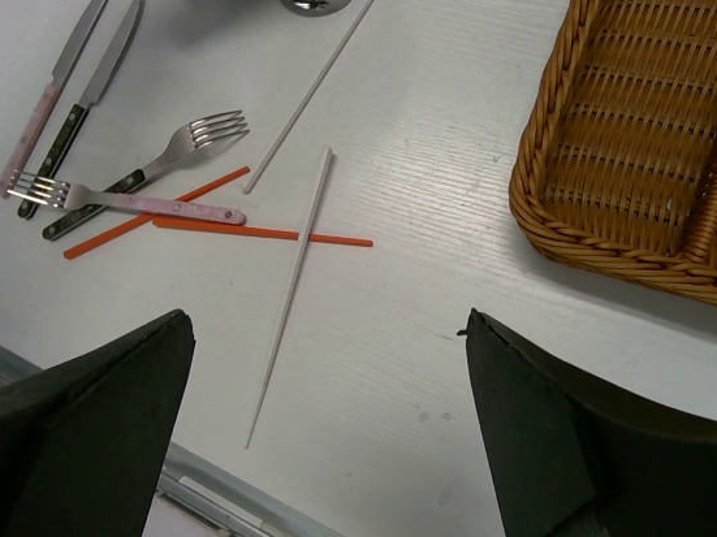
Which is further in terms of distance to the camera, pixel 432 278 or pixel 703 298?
pixel 432 278

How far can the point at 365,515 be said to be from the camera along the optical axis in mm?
353

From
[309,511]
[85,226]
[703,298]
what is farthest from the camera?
[85,226]

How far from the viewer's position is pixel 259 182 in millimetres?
401

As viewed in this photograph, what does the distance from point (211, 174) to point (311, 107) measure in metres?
0.099

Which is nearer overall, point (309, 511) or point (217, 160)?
point (309, 511)

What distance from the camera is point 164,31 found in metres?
0.441

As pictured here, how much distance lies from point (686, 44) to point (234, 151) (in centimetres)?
32.4

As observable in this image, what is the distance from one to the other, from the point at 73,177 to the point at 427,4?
338mm

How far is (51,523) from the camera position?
0.078 meters

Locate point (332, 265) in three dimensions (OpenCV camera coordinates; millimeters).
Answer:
(-19, -2, 378)

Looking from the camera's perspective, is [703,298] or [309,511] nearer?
[703,298]

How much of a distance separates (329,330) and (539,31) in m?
0.259

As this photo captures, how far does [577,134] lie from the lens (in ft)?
1.093

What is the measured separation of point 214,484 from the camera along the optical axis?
38.7 centimetres

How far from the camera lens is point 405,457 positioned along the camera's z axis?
35.0 cm

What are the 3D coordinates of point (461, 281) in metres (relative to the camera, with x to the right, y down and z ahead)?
(0.071, 0.009, 0.352)

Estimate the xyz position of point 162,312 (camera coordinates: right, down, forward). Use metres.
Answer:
(-0.160, 0.036, 0.413)

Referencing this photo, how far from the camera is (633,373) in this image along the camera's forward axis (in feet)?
1.045

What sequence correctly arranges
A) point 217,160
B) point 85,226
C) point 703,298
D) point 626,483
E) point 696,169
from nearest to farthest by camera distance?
point 626,483
point 703,298
point 696,169
point 217,160
point 85,226

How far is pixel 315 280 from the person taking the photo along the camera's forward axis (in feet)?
1.248

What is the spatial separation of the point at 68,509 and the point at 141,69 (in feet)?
1.459

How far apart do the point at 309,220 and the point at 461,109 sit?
0.136 m
